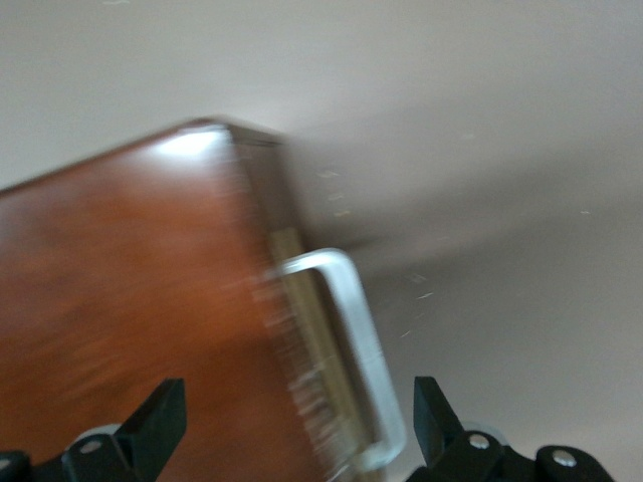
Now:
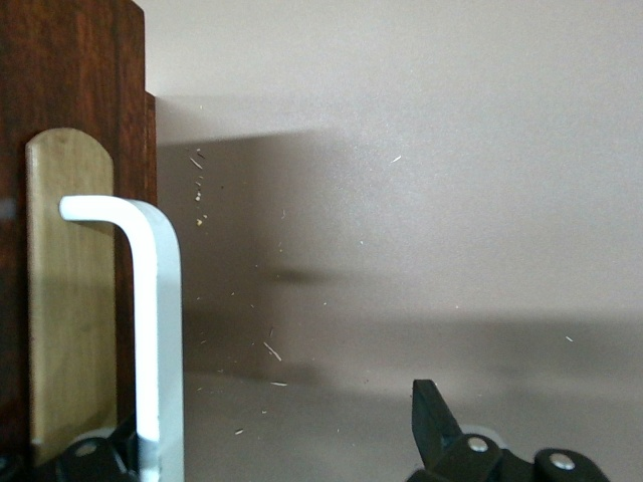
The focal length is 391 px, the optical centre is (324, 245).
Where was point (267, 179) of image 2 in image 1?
[382, 170]
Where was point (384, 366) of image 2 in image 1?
[486, 262]
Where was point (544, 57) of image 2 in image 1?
[541, 51]
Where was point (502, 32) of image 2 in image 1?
[514, 40]
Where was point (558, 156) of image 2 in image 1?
[560, 110]
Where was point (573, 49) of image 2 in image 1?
[557, 43]
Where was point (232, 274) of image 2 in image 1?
[373, 240]
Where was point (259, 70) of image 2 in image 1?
[356, 97]
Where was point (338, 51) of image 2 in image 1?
[409, 73]
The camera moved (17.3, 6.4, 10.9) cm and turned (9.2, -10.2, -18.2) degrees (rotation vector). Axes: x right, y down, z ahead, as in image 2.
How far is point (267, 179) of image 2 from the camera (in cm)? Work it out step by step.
Same point in image 1: (382, 170)
Lens distortion: small
Without the rotation = (382, 170) rotated by (-9.2, 10.2, 18.2) degrees = (465, 265)
Disparity in x = 465 − 267 = 198 px
Pixels from centre = 465 − 324 = 141 px
Depth = (focal length × move right − pixels from centre × move ahead) / disparity = (391 × 17.3 − 141 × 10.9) / 198 = (6764.3 − 1536.9) / 198 = 5227.4 / 198 = 26.4 cm
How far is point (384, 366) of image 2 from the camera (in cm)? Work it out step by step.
Same point in image 1: (486, 262)
Lens distortion: small
Without the rotation = (486, 262) rotated by (-9.2, 10.2, 18.2) degrees = (555, 399)
Disparity in x = 555 − 384 = 171 px
Pixels from centre = 555 − 324 = 231 px
Depth = (focal length × move right − pixels from centre × move ahead) / disparity = (391 × 17.3 − 231 × 10.9) / 171 = (6764.3 − 2517.9) / 171 = 4246.4 / 171 = 24.8 cm
